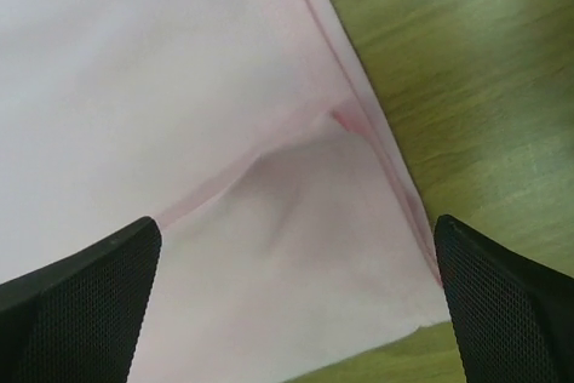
> Given the gripper's current pointing direction, how far ahead of the fingertips is the pink cloth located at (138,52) in cm? Leave out the unit.
9.0
> Is the pink cloth positioned to the left or right of the gripper in this frame?
left
